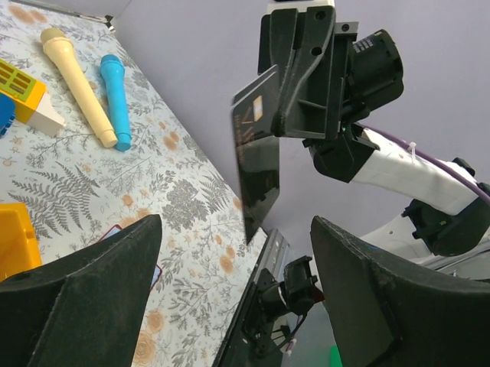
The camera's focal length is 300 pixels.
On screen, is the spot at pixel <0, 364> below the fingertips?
Yep.

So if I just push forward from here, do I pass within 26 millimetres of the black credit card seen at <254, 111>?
nope

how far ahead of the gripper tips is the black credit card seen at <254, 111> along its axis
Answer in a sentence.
Ignoring sideways offset, the black credit card seen at <254, 111> is ahead of the fingertips along the gripper's pointing direction by 39 millimetres.

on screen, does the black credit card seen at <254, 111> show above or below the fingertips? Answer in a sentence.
In the image, the black credit card seen at <254, 111> is above the fingertips.

